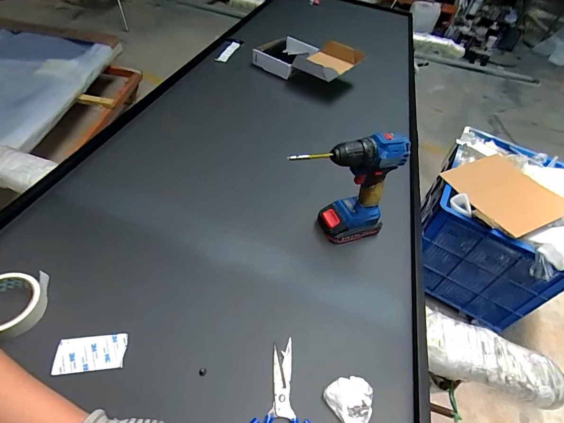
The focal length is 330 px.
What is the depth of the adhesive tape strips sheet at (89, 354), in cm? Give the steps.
Endpoints: (54, 357), (126, 349)
Physical size ≈ 10.2 cm
Size in the image = √((126 − 54)² + (357 − 349)²) = 72 px
Depth = focal length × physical size ÷ size in the image = 330 × 10.2 ÷ 72 = 46.7 cm
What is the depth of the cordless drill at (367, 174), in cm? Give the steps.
Endpoints: (292, 160), (397, 133)
Physical size ≈ 20.1 cm
Size in the image = √((397 − 292)² + (160 − 133)²) = 108 px
Depth = focal length × physical size ÷ size in the image = 330 × 20.1 ÷ 108 = 61.4 cm
